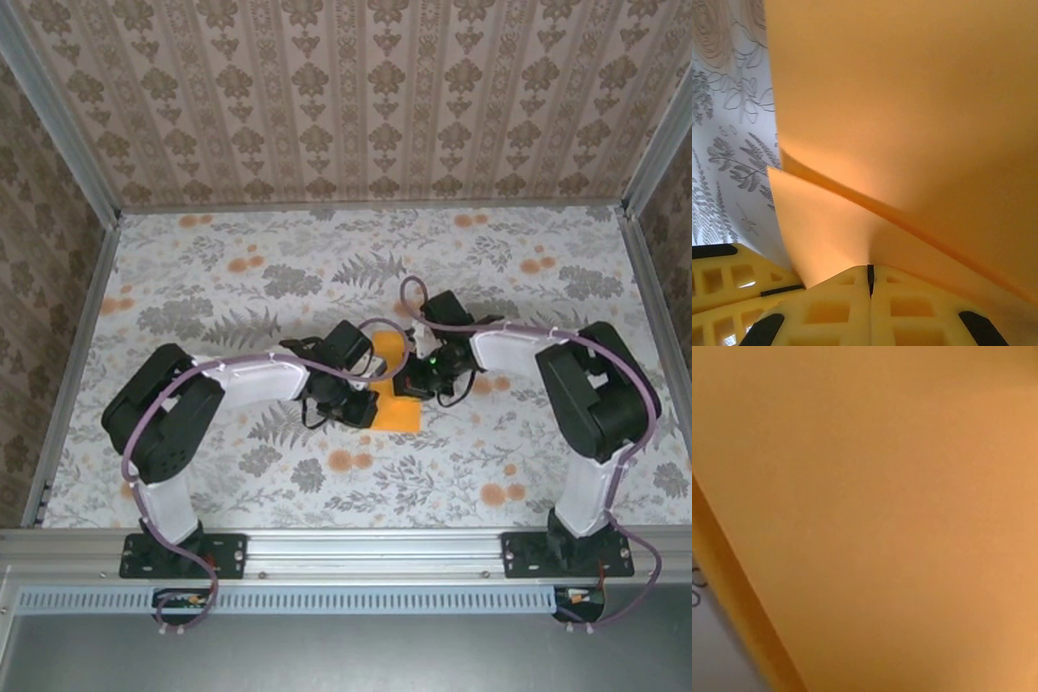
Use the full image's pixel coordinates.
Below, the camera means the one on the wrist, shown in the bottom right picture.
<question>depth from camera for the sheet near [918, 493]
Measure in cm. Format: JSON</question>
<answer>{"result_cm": 8.2}</answer>
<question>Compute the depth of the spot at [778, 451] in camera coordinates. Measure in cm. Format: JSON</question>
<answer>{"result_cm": 7.6}</answer>
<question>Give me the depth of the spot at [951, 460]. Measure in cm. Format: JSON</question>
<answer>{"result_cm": 8.3}</answer>
